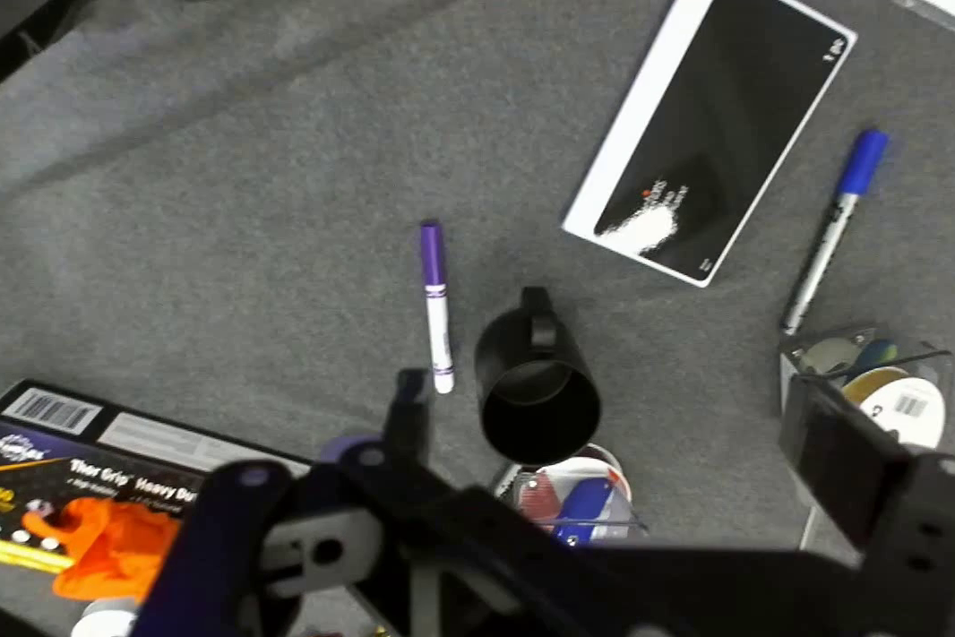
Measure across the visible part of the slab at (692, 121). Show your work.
Real size ≈ 12.4 cm
Edge pixels: (629, 89), (779, 166)
Size in pixels = √((779 − 629)² + (166 − 89)²) = 169 px
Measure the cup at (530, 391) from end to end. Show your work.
Real size ≈ 11.8 cm
Edge pixels: (496, 317), (562, 459)
Size in pixels = √((562 − 496)² + (459 − 317)²) = 157 px
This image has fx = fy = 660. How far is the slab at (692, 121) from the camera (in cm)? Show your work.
Distance = focal length × real size ÷ size in pixels = 660 × 12.4 ÷ 169 = 48.4 cm
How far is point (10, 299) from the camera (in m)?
0.50
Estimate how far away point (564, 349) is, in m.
0.46
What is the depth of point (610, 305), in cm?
53.0
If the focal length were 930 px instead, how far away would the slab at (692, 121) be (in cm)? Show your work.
Distance = focal length × real size ÷ size in pixels = 930 × 12.4 ÷ 169 = 68.2 cm
